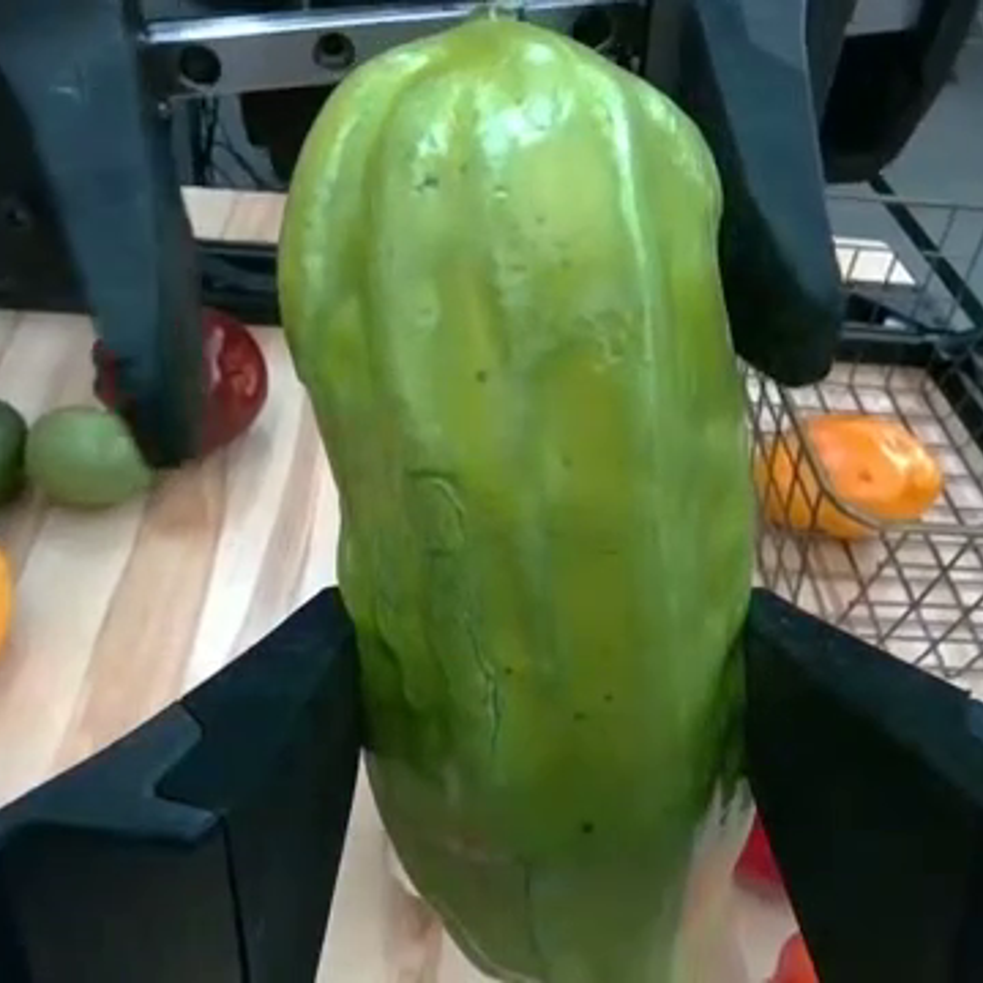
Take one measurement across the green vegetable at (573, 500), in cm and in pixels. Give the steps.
Actual size ≈ 4.1 cm
Edge pixels: (345, 526), (749, 481)
Apparent size = √((749 − 345)² + (526 − 481)²) = 406 px
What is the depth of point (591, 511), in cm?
7.9
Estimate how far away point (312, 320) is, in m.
0.082
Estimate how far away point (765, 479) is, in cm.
47.7
